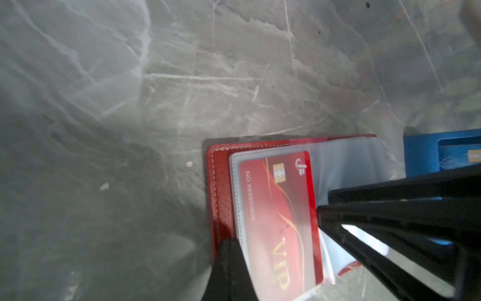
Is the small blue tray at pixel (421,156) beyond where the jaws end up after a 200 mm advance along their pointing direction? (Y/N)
N
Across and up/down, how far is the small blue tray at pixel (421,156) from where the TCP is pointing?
right 201 mm, then up 5 mm
